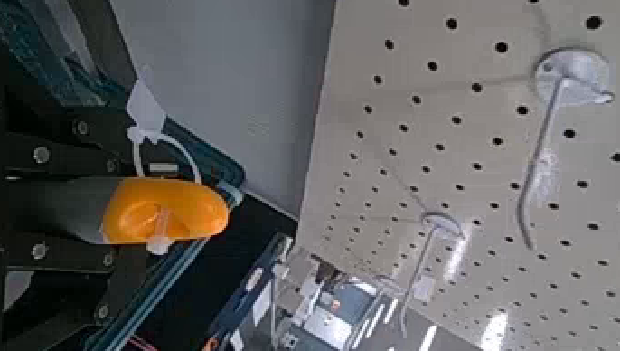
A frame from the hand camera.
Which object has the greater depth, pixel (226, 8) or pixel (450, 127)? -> Pixel (226, 8), I'd say.
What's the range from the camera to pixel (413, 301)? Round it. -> 19 in.
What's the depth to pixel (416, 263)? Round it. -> Its depth is about 16 in.
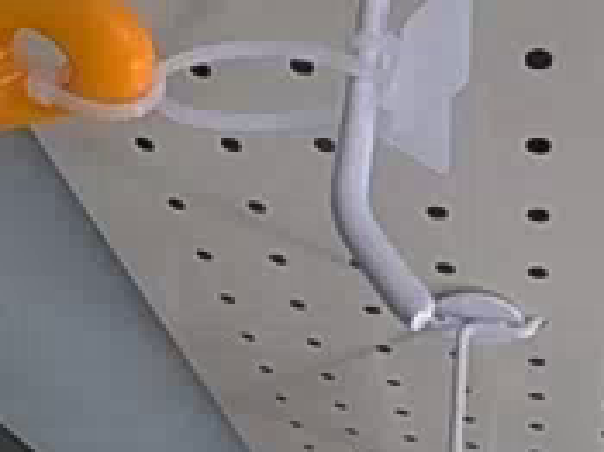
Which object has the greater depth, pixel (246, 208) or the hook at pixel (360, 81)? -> Pixel (246, 208), I'd say.
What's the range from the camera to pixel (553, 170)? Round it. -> 8 in.
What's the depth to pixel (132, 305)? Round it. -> Its depth is about 15 in.
